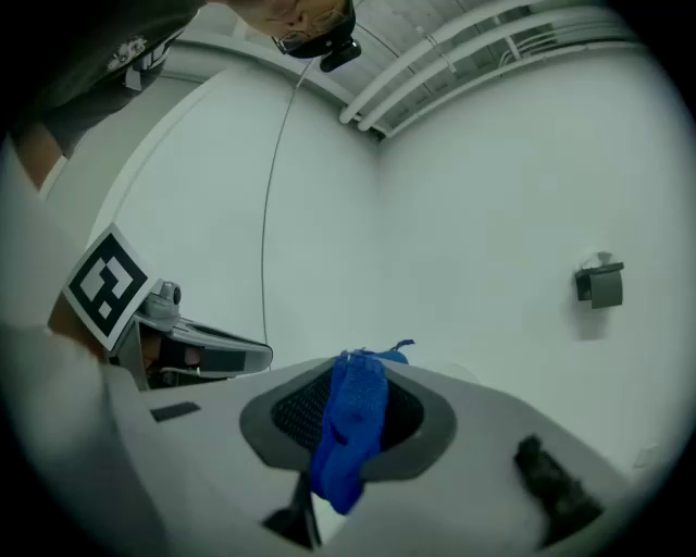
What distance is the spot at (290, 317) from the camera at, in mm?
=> 784
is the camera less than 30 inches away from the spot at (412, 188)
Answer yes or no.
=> no
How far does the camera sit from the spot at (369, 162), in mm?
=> 1293
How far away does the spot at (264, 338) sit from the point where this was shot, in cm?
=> 70.5
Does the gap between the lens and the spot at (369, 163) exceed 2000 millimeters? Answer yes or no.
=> no
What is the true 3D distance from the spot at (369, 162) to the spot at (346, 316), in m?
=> 1.318
